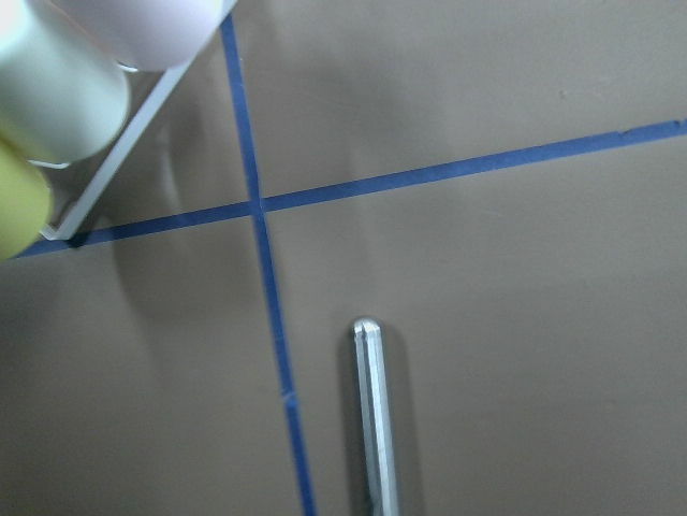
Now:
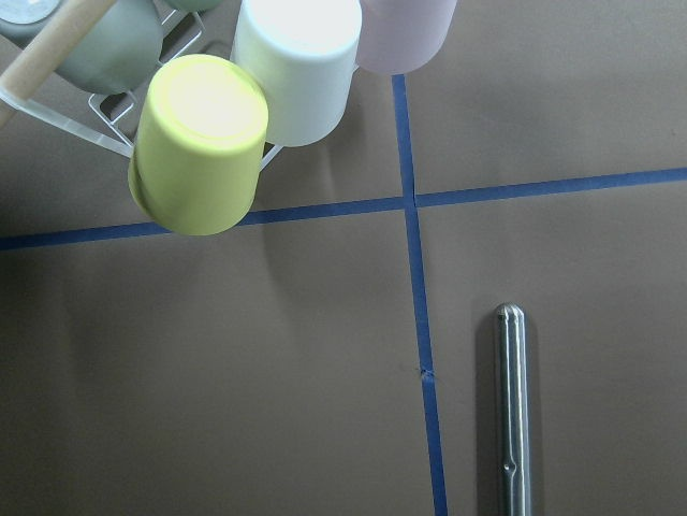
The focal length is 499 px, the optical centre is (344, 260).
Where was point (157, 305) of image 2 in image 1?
[25, 330]
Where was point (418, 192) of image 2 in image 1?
[263, 196]
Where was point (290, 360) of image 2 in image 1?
[150, 383]
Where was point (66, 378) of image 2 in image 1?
out of view
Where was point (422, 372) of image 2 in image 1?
[282, 394]
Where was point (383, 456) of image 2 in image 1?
[249, 485]
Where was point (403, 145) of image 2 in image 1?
[244, 144]
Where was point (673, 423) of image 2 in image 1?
[580, 454]
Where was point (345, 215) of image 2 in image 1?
[191, 226]
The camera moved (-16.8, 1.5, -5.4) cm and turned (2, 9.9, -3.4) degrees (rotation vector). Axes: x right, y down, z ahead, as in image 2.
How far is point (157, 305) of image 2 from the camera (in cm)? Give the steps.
Same point in image 1: (25, 330)
Lens distortion: small
With the camera's turn undone = (25, 330) rotated by (-2, -9.9, 3.4) degrees = (-120, 335)
Disparity in x = -120 - 157 = -277 px
Pixels from centre = -120 - 344 = -464 px
Depth = (focal length * move right - pixels from centre * move ahead) / disparity = (499 * (-16.8) - (-464) * (-5.4)) / (-277) = (-8383.2 - 2505.6) / (-277) = -10888.8 / (-277) = 39.3 cm
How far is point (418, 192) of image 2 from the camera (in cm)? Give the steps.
Same point in image 1: (263, 196)
Lens distortion: small
With the camera's turn undone = (263, 196) rotated by (-2, -9.9, 3.4) degrees = (175, 204)
Disparity in x = 175 - 418 = -243 px
Pixels from centre = 175 - 344 = -169 px
Depth = (focal length * move right - pixels from centre * move ahead) / disparity = (499 * (-16.8) - (-169) * (-5.4)) / (-243) = (-8383.2 - 912.6) / (-243) = -9295.8 / (-243) = 38.3 cm
